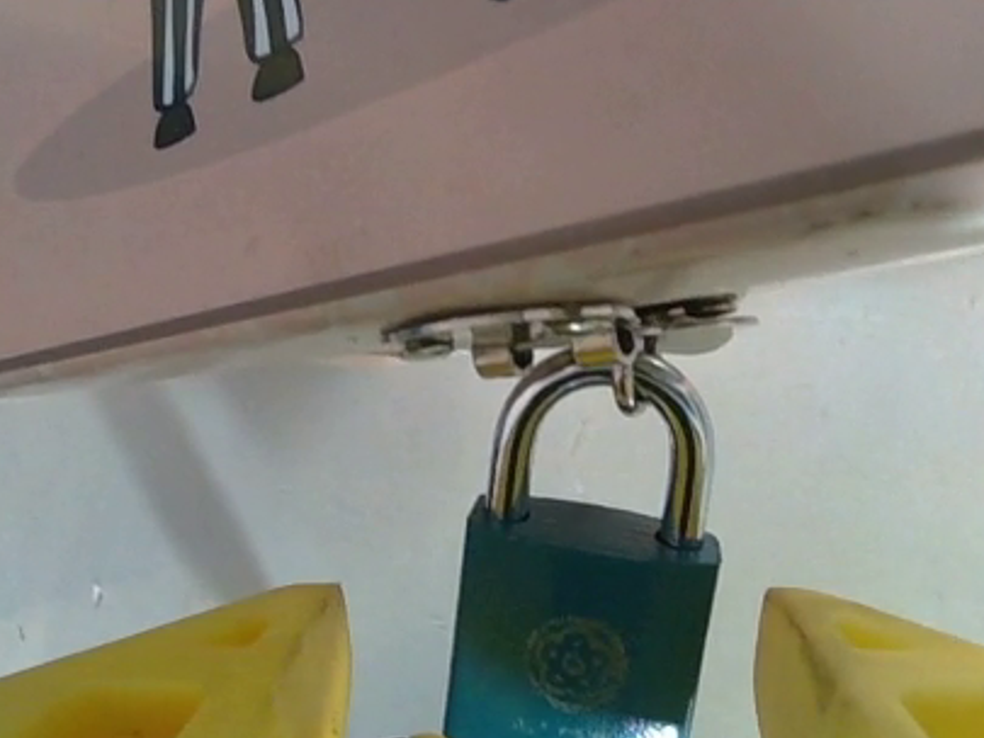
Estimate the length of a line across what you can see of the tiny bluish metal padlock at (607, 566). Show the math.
Actual size ≈ 2.3 cm
Endpoints: (464, 549), (715, 579)
Size in the image = √((715 − 464)² + (579 − 549)²) = 253 px
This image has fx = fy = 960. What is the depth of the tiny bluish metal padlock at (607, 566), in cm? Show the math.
Depth = focal length × actual size / size in the image = 960 × 2.3 / 253 = 8.7 cm
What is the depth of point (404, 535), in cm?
18.6
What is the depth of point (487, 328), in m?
0.08
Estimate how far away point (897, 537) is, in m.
0.13
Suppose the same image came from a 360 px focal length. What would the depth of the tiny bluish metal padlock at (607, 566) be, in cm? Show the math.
Depth = focal length × actual size / size in the image = 360 × 2.3 / 253 = 3.3 cm
